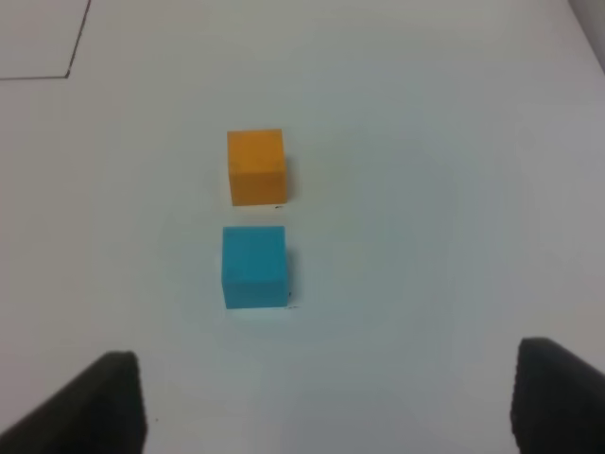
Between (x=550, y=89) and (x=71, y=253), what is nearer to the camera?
(x=71, y=253)

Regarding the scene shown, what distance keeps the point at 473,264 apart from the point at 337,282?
0.097 metres

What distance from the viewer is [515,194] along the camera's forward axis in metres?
0.445

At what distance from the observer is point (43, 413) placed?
92 millimetres

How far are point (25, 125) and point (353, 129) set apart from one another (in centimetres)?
28.2

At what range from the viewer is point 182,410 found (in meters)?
0.342

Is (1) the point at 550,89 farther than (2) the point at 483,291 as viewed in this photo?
Yes

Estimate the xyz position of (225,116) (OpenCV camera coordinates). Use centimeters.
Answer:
(-6.6, -10.0, 50.1)

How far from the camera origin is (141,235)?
422 millimetres

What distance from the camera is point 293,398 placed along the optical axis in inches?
13.61

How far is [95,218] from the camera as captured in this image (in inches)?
16.98

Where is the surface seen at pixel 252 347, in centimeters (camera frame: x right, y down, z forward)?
(-3.1, 7.5, 36.6)

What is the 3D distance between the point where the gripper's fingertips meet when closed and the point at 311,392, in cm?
23.8

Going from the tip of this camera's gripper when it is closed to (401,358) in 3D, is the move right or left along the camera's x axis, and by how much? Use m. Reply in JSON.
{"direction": "right", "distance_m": 0.059}

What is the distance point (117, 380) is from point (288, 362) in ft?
0.860

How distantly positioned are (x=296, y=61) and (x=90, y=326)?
0.316 meters

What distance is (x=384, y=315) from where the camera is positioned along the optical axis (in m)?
0.380

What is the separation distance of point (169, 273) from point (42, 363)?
97mm

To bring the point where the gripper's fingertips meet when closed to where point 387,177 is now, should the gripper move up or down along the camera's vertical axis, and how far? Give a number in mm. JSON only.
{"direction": "up", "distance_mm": 73}

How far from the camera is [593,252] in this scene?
1.349 feet

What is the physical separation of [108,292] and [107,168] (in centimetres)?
12.0

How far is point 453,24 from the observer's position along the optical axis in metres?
0.587

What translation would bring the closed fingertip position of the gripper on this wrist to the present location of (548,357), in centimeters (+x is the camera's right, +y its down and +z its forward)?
(4.1, -0.7, -1.5)

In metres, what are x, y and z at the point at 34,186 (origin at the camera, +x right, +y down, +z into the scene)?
(-0.209, -0.034, 0.452)
